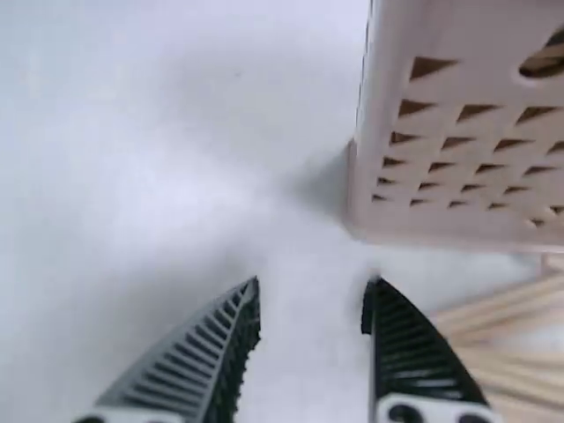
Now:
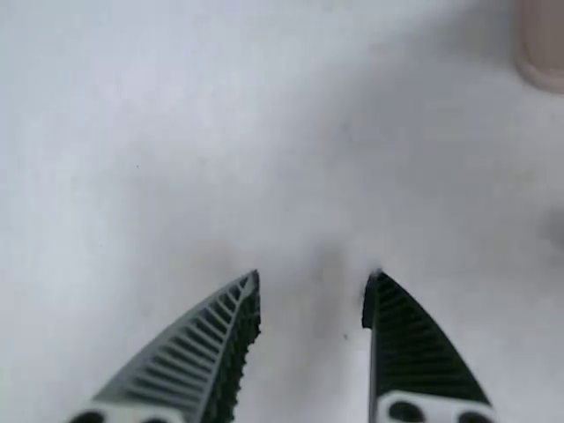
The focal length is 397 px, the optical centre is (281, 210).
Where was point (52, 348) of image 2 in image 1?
out of view
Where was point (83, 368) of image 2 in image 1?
out of view
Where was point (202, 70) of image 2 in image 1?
[124, 197]
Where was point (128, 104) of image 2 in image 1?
[56, 220]
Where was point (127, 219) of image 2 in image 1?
[48, 323]
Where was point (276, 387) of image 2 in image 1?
out of view
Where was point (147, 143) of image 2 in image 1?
[71, 255]
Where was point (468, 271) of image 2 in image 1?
[311, 368]
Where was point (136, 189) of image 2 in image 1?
[58, 296]
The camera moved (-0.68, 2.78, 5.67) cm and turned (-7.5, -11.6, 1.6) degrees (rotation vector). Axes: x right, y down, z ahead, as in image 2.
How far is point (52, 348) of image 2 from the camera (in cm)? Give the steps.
In image 1: out of view, so can't triangulate
Depth by eye ≈ 17.3 cm
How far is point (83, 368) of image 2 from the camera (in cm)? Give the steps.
In image 1: out of view, so can't triangulate
Depth by eye ≈ 16.6 cm
